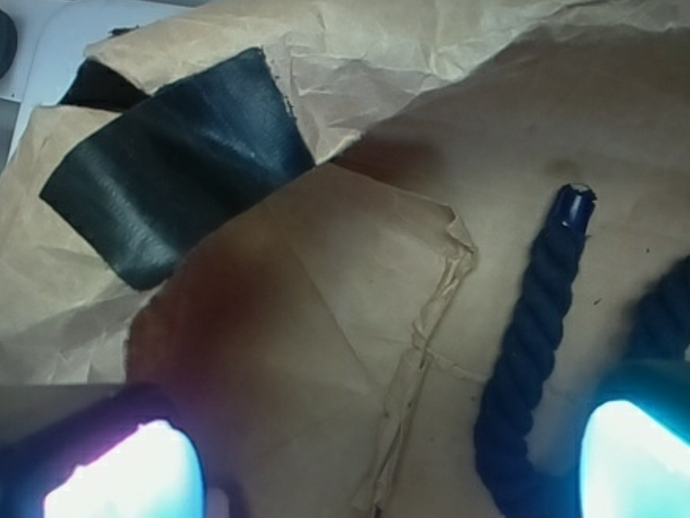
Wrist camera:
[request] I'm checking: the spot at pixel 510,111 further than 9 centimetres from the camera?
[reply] yes
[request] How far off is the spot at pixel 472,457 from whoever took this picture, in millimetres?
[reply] 178 millimetres
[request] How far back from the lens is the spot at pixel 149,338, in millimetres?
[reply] 188 millimetres
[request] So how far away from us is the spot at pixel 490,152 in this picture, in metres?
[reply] 0.171 metres
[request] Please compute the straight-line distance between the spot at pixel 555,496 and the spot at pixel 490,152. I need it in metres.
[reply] 0.112 metres
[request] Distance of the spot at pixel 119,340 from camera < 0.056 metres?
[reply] no
